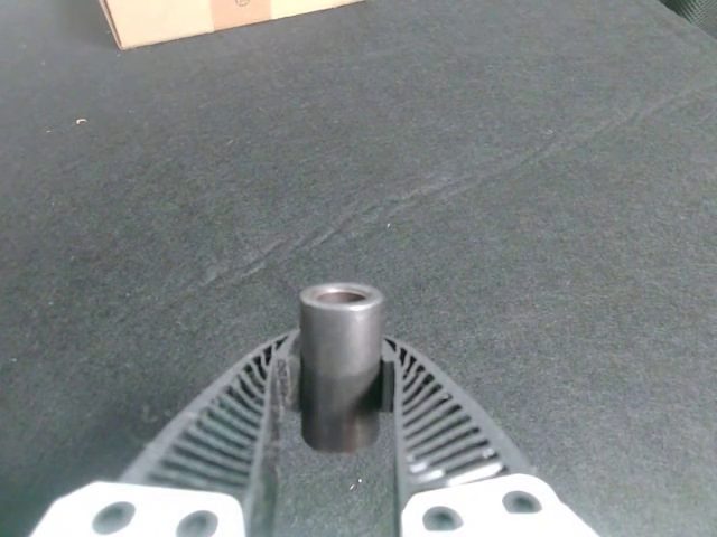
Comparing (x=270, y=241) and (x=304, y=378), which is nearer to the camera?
(x=304, y=378)

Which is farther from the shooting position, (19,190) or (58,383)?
(19,190)

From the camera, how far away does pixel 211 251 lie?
9.93 inches

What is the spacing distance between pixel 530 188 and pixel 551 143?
44 millimetres

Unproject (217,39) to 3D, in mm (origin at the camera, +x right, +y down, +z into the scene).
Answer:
(-105, -157, 349)

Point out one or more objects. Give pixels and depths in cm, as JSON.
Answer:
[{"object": "dark sleeve", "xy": [340, 358], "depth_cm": 11.7}]

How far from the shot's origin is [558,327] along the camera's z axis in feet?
0.80

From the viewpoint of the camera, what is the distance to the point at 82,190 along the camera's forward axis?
267 mm

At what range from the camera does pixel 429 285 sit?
0.25m

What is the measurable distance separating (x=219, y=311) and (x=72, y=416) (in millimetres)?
70

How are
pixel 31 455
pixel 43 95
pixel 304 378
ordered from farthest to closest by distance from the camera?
pixel 43 95, pixel 31 455, pixel 304 378

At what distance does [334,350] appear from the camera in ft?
0.38

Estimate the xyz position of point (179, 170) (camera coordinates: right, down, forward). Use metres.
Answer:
(-0.106, -0.054, 0.280)

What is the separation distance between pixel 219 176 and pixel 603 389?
222 mm

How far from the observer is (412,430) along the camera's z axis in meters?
0.10

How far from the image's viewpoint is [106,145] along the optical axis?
286mm

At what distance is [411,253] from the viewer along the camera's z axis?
0.856 ft
